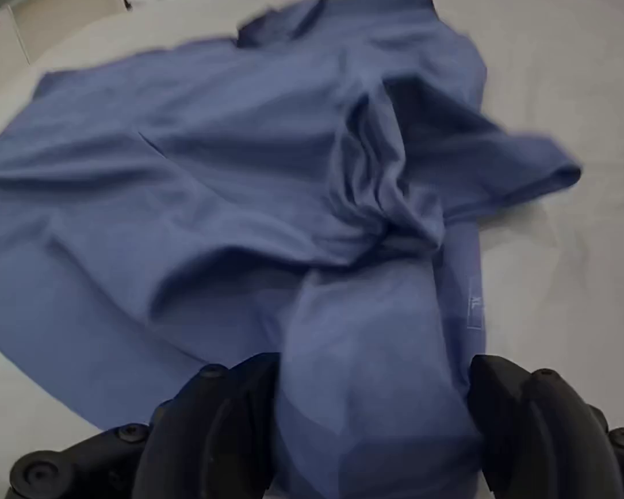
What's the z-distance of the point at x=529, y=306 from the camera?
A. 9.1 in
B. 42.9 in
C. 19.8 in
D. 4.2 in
D

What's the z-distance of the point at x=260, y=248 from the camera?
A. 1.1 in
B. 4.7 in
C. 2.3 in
B

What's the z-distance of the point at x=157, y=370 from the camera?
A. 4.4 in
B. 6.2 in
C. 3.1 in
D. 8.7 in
A

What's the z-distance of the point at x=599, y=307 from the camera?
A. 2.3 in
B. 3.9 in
B

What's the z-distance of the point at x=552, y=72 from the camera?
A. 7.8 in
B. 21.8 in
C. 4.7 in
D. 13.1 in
A

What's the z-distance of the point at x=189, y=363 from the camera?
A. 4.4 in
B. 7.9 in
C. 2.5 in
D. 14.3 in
A

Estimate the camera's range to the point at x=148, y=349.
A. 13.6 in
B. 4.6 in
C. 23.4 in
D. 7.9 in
B

